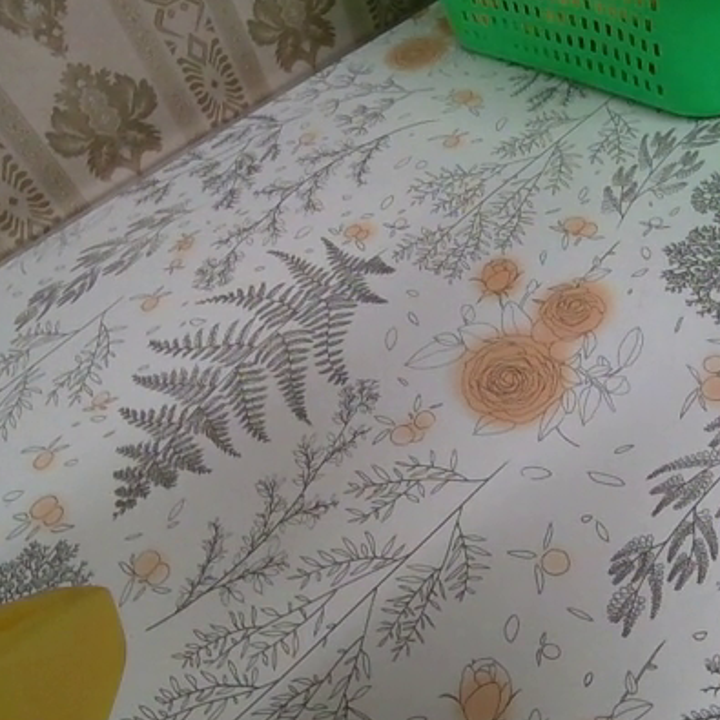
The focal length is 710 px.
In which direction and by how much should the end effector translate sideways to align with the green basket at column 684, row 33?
right by 9.6 centimeters

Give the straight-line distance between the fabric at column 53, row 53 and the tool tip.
42.3 centimeters

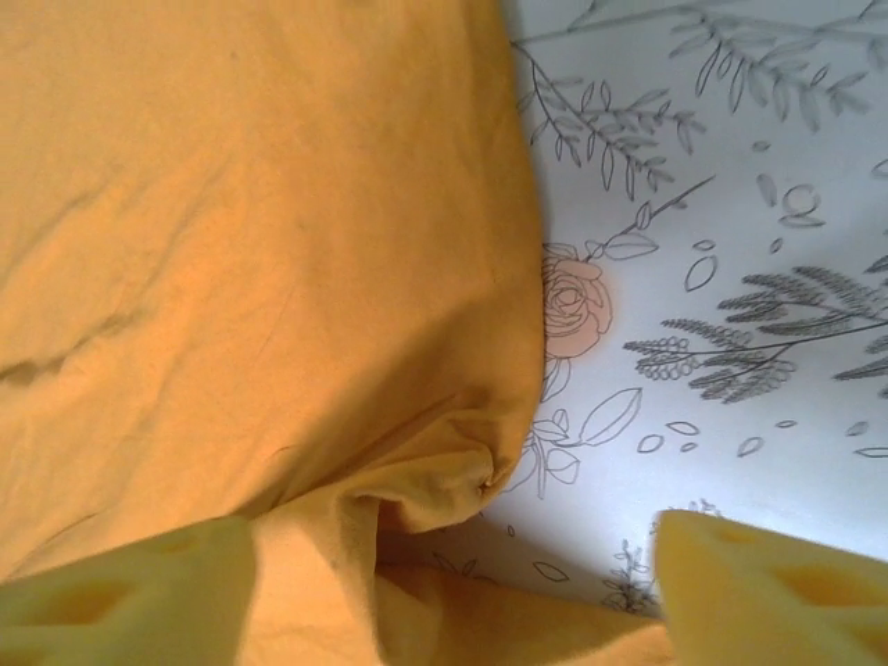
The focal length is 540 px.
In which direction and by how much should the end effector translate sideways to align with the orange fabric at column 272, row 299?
left by 6.0 centimeters

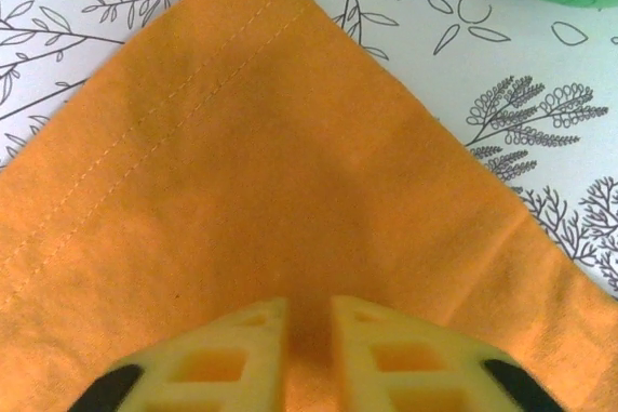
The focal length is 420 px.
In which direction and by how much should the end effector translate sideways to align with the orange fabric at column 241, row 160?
left by 1.6 centimeters

